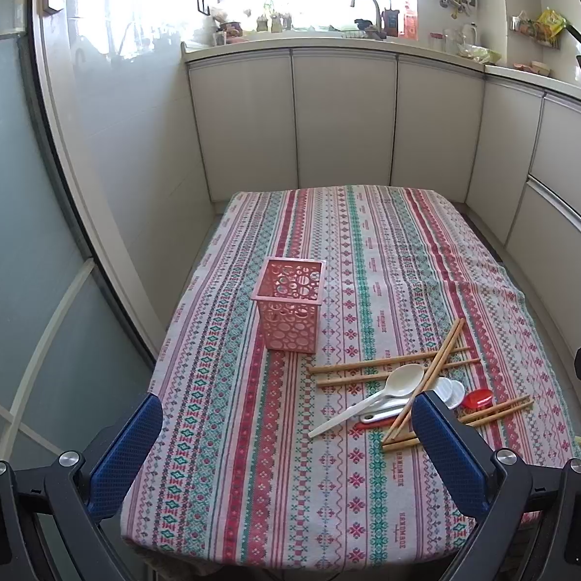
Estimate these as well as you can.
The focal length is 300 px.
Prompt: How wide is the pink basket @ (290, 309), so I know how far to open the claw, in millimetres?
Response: 71 mm

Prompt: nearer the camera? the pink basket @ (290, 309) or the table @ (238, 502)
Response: the table

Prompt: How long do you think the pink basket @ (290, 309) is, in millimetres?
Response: 122 mm

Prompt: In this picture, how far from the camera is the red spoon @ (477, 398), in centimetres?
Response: 31.9 cm

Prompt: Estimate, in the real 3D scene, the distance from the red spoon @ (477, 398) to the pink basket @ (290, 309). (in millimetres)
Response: 267 mm

